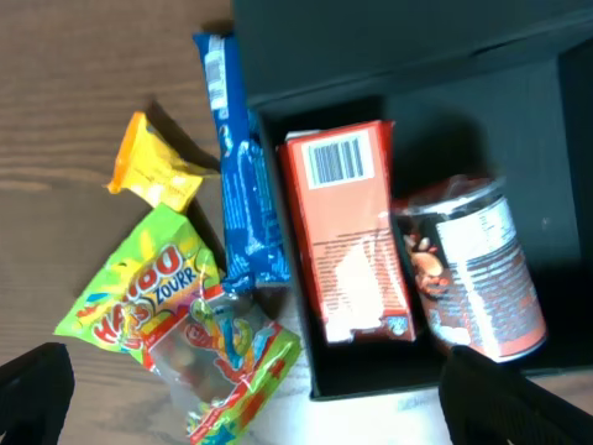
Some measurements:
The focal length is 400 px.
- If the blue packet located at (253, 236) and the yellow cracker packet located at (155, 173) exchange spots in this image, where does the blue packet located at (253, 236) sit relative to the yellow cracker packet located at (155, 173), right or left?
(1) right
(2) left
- 2
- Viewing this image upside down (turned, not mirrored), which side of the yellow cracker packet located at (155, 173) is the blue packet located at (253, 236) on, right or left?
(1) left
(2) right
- 1
